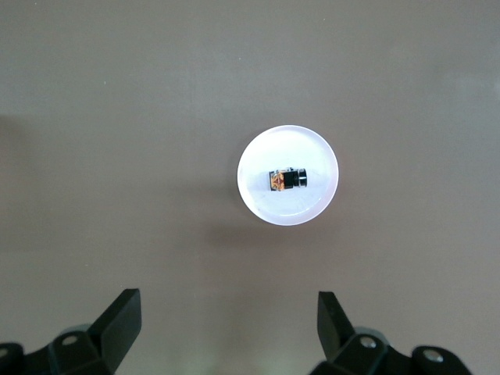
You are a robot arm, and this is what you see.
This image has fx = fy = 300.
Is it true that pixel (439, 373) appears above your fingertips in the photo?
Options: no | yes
no
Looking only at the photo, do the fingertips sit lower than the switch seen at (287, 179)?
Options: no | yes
yes
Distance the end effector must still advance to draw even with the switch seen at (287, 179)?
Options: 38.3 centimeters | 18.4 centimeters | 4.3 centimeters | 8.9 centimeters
38.3 centimeters
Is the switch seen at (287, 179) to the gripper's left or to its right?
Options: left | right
right
